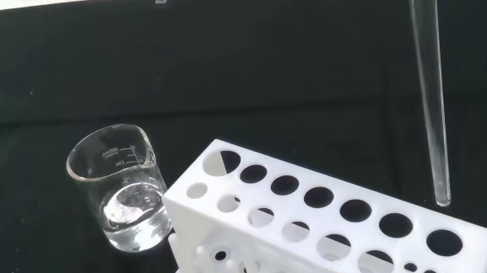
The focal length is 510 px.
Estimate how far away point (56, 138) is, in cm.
62.1
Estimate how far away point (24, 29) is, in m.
0.873
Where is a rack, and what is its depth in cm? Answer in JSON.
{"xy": [338, 216], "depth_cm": 35.5}
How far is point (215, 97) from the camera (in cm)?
63.9
